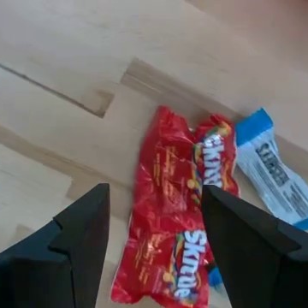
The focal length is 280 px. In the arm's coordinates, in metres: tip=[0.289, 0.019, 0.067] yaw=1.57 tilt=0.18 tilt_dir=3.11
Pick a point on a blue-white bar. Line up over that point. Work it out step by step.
Blue-white bar: at (280, 179)
Going straight down, the gripper lands at: (154, 163)
Gap right in the image: about 0.081 m
Gap up in the image: about -0.011 m
Image right, in the arm's axes = (cos(yaw), sin(yaw)) = (cos(1.57), sin(1.57)) = (0.001, 1.000)
Image up, in the arm's axes = (-sin(yaw), cos(yaw)) = (-1.000, 0.001)
Move = gap right * image right + gap up * image up = 0.081 * (0.001, 1.000) + (-0.011) * (-1.000, 0.001) = (0.011, 0.081) m
New position = tip + move = (0.289, 0.019) + (0.011, 0.081) = (0.300, 0.100) m
Length of the move = sqrt(0.011^2 + 0.081^2) = 0.082 m
Lined up before the move (within 0.02 m)? 0.082 >= 0.02, so no
